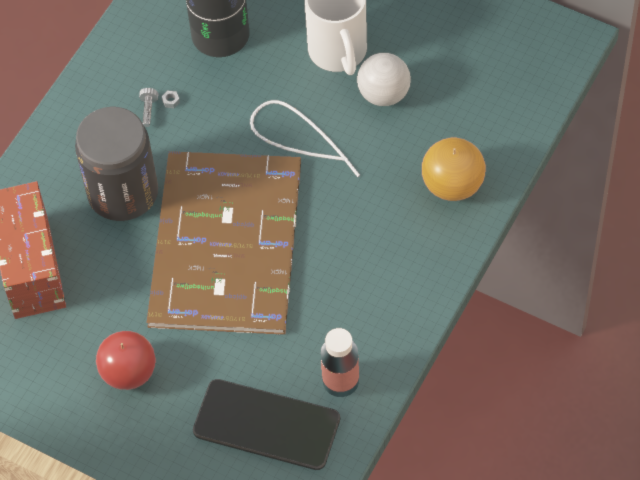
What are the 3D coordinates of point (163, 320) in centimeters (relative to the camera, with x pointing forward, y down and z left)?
(251.9, 9.6, 18.7)

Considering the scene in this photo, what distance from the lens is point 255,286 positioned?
99.94 inches

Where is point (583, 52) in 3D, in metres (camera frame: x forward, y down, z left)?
(2.708, -0.240, -0.337)

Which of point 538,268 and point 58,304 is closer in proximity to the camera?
point 58,304

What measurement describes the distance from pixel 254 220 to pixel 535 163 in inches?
14.08

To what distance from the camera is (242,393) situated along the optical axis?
2473 mm

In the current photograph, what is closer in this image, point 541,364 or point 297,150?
point 297,150

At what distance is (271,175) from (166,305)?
219 mm

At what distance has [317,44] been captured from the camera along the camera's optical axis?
2669 millimetres

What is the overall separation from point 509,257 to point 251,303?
37.52 inches

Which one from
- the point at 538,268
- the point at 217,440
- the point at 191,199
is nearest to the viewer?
the point at 217,440

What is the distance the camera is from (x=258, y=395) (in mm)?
2471

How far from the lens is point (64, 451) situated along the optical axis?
2.45 m

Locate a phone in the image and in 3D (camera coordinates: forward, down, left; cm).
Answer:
[266,424], at (245.2, 21.4, 6.2)

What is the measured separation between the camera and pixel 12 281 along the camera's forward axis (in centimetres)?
247.3

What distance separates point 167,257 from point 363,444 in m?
0.34

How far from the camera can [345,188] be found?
2618mm

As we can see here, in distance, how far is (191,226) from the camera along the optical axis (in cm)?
258.3
